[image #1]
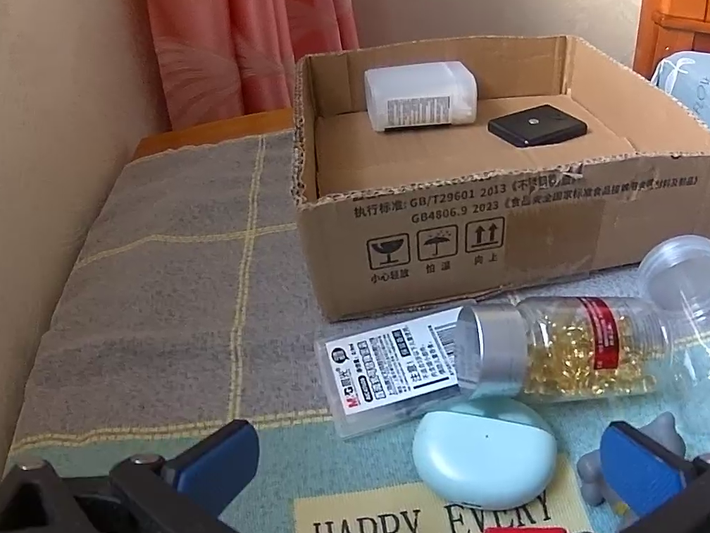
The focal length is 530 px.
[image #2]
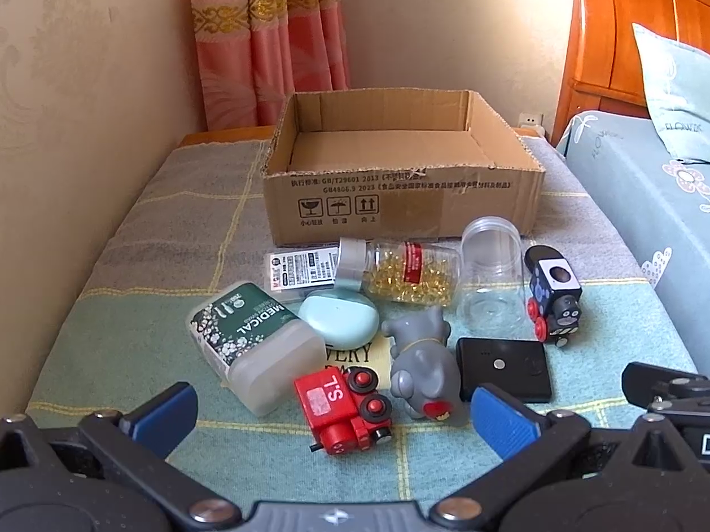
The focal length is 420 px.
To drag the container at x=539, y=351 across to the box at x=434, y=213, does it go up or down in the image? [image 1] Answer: Up.
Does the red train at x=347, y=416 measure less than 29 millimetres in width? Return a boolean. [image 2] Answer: False
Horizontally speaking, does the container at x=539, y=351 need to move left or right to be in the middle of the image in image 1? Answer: Left.
